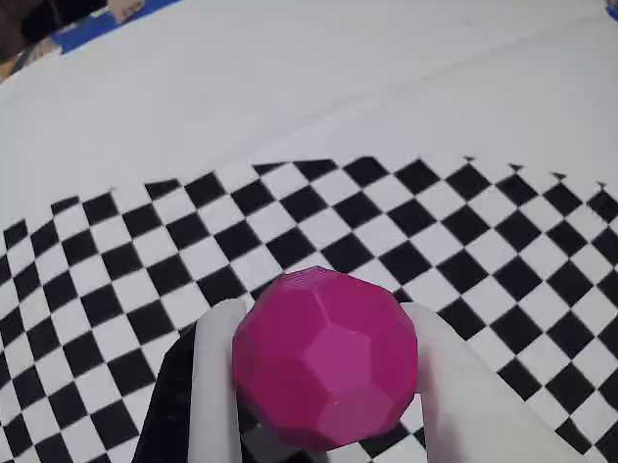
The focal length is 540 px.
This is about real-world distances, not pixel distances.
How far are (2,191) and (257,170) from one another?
7.20 inches

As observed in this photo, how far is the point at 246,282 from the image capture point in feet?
0.848

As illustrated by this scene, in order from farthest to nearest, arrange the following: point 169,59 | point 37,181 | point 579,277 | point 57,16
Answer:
1. point 57,16
2. point 169,59
3. point 37,181
4. point 579,277

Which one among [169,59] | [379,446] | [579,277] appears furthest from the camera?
[169,59]

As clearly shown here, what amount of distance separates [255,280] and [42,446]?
0.143 m

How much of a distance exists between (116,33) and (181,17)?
61 millimetres

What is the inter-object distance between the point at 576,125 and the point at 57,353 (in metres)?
0.335

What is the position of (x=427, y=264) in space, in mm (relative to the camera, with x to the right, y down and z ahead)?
(57, 16, 256)

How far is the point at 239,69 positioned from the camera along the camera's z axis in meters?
0.357

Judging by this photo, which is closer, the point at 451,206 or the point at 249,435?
the point at 249,435

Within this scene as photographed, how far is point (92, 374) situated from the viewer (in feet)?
0.741

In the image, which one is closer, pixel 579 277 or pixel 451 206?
pixel 579 277

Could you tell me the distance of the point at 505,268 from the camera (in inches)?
9.81

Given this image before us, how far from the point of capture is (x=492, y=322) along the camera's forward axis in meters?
0.233

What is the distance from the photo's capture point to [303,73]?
348mm

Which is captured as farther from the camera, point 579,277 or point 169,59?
point 169,59

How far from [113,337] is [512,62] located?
0.317m

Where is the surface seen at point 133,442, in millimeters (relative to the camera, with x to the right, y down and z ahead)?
(-79, 93, 207)

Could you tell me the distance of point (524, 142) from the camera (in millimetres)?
299

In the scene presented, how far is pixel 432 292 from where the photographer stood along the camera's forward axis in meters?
0.246

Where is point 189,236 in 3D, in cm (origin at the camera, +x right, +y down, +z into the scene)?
(-6.3, 0.3, 27.6)

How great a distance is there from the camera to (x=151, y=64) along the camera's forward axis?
0.371m

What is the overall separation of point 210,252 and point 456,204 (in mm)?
131
